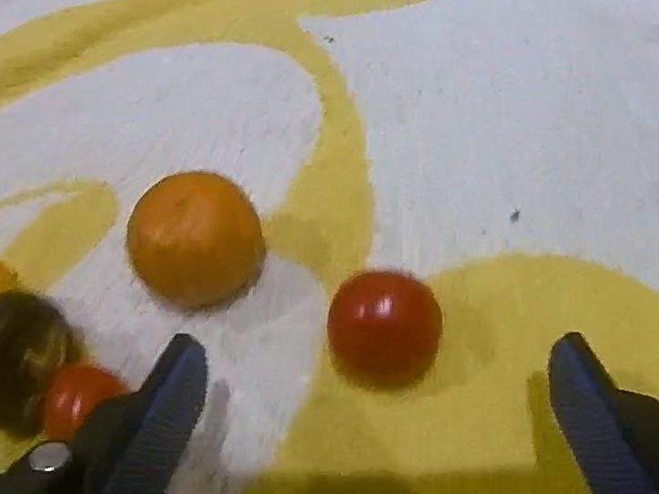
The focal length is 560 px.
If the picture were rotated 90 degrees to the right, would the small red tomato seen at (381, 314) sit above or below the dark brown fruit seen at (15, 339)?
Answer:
below
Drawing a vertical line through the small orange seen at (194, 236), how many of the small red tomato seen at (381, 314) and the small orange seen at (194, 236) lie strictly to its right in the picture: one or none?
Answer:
one
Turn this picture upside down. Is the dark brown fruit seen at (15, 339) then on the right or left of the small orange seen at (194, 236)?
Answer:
right
